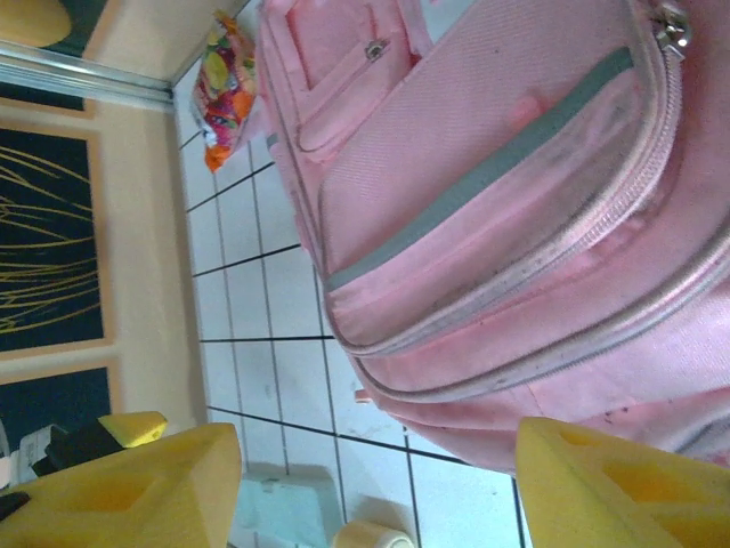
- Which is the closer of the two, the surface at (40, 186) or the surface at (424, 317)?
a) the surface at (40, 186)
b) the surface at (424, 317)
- b
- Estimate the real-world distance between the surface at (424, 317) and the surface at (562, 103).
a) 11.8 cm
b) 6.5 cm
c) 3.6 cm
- a
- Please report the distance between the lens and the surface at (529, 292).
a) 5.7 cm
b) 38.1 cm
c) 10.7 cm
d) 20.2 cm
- d
